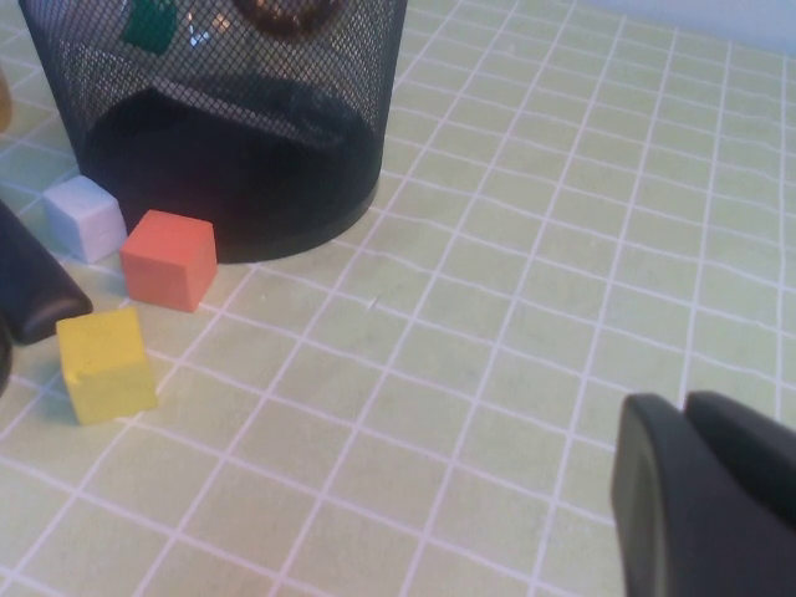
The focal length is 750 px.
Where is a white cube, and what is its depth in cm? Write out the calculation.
Pixel: (83, 214)
Opposite edges: (68, 180), (101, 258)
Apparent size = √((101 - 68)² + (258 - 180)²) = 85 px
Physical size ≈ 4.4 cm
Distance = focal length × physical size / apparent size = 750 × 4.4 / 85 = 38.8 cm
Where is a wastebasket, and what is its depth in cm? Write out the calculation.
Pixel: (228, 112)
Opposite edges: (67, 131), (384, 131)
Apparent size = 384 - 67 = 317 px
Physical size ≈ 17.0 cm
Distance = focal length × physical size / apparent size = 750 × 17.0 / 317 = 40.2 cm
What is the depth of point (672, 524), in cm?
8.0
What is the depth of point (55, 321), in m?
0.376
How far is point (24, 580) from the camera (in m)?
0.295
